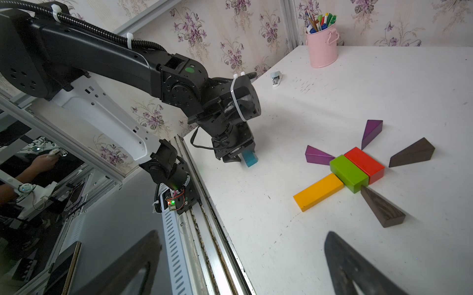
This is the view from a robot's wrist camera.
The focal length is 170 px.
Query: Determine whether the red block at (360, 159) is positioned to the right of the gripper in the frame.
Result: Yep
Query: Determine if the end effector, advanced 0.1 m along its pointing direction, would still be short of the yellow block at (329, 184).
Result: Yep
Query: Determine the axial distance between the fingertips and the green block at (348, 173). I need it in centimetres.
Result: 19 cm
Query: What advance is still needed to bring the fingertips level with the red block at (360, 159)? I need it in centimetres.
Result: 21 cm
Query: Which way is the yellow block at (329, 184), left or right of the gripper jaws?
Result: Right
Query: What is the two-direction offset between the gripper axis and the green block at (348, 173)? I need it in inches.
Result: Right: 8 in, down: 4 in
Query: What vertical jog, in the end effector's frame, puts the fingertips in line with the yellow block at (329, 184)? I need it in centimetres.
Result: Down: 12 cm
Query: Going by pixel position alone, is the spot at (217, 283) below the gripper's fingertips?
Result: Yep
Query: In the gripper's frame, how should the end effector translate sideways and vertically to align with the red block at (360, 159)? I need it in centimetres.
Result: Right: 23 cm, down: 7 cm
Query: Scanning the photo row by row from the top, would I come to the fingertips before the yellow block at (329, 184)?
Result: Nope
